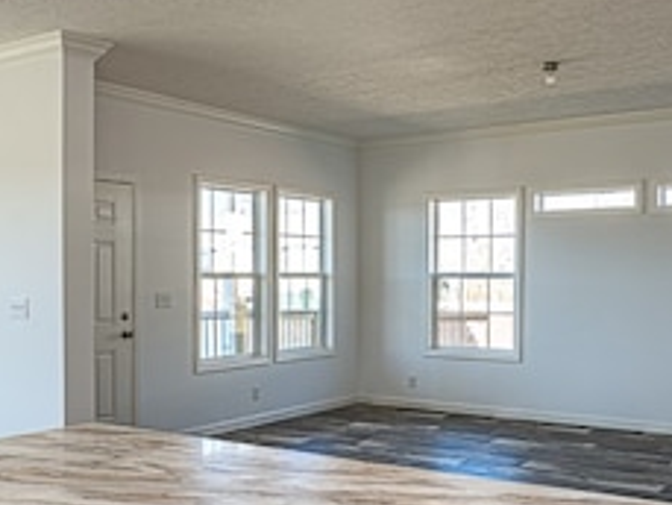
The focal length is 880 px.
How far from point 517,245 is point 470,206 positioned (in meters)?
0.59

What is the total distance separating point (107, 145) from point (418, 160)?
328cm

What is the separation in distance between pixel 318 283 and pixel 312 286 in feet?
0.33

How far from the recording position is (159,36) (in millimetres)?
4749

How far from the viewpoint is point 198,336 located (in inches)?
265

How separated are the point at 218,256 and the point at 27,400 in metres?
2.50

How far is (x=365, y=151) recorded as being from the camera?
8.60 m

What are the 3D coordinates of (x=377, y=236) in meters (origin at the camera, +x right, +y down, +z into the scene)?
(0.37, -0.14, 8.50)

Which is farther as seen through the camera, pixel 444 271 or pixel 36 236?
pixel 444 271

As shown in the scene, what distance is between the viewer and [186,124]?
665 centimetres

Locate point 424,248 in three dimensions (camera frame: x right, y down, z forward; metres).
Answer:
(0.79, -0.02, 8.25)

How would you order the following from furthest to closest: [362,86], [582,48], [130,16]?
[362,86]
[582,48]
[130,16]

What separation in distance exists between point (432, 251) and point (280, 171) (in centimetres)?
165

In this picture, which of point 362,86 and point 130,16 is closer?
point 130,16

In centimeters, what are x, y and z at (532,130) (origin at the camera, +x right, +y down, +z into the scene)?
(165, -102, 772)

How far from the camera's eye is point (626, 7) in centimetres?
441

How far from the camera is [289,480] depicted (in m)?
1.67

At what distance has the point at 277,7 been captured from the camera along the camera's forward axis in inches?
169

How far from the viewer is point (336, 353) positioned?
8.24m

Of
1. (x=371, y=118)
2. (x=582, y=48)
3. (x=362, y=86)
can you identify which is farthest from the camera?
(x=371, y=118)

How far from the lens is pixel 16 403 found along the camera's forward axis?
4.86 meters

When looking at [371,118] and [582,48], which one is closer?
[582,48]

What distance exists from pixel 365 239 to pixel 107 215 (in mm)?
3137
